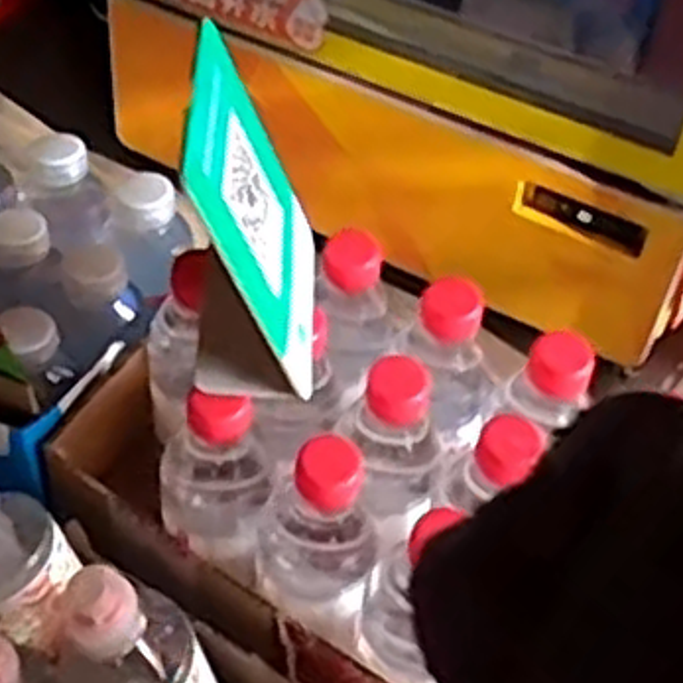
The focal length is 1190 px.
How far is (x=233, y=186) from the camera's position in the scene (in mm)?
524

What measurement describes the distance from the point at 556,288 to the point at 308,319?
1.178m

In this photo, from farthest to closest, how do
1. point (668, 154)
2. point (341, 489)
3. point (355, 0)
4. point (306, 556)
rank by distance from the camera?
point (355, 0) → point (668, 154) → point (306, 556) → point (341, 489)

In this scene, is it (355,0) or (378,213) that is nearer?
(355,0)

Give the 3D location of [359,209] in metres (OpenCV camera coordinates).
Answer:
(0.027, -0.199, 1.788)

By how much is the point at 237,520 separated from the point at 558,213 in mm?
1076

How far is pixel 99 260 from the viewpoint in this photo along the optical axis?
2.437ft

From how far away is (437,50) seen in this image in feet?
5.146

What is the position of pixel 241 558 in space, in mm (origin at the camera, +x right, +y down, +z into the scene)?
(-53, 113, 638)

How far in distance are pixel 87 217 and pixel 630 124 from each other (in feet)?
2.852

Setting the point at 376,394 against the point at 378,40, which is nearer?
the point at 376,394

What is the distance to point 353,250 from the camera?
0.641 meters

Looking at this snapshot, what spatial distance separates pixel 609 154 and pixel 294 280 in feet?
3.275

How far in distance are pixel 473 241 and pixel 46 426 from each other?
1.145m

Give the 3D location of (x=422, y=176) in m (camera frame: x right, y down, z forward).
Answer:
(0.115, -0.236, 1.697)

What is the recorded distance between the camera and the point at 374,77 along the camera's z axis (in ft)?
5.321

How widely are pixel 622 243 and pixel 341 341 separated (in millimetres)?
991

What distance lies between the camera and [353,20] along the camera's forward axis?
1.596 metres

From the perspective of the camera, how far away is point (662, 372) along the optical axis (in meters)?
1.825

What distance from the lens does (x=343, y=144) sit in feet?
5.635

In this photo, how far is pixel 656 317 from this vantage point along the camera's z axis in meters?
1.709

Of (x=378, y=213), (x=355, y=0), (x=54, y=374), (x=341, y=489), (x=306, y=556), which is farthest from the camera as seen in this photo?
(x=378, y=213)

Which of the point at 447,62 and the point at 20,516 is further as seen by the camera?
the point at 447,62
